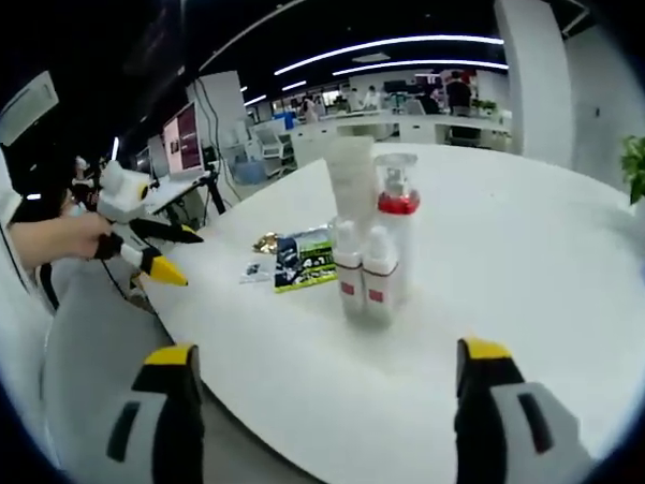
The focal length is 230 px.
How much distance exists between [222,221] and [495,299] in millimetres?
646

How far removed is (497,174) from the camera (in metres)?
0.523

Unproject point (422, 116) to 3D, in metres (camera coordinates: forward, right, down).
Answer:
(2.525, 1.360, -1.736)

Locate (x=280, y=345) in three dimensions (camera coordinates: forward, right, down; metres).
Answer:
(0.238, -0.049, 0.119)

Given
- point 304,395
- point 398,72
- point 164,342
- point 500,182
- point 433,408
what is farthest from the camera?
point 398,72

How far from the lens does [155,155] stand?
328.3cm

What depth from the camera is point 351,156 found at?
20.7 centimetres

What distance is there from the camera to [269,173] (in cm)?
357.7

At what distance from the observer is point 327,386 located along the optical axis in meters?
0.185

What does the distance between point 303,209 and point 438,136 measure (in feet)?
7.290

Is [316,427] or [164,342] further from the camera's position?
[164,342]

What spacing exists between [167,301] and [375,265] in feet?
1.257

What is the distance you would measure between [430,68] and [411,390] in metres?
6.193

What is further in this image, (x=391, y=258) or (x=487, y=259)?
(x=487, y=259)

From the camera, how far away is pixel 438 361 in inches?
7.01

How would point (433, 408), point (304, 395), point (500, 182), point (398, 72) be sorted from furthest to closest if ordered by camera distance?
point (398, 72) > point (500, 182) > point (304, 395) > point (433, 408)

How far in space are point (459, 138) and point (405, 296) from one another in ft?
10.530

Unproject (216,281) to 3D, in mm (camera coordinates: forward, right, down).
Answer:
(367, -190, 70)

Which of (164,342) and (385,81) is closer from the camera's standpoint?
(164,342)

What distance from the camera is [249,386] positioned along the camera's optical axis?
0.195 metres

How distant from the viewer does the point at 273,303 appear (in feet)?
0.982

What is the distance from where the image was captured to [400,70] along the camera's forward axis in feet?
13.388

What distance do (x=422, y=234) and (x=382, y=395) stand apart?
0.892 ft
